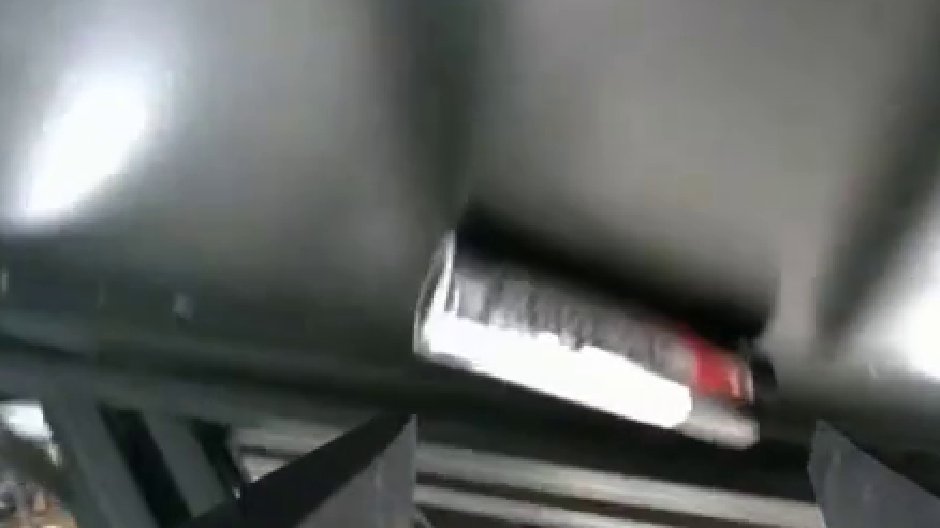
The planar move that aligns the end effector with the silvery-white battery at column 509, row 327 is 1.5 centimeters left and 2.1 centimeters up.
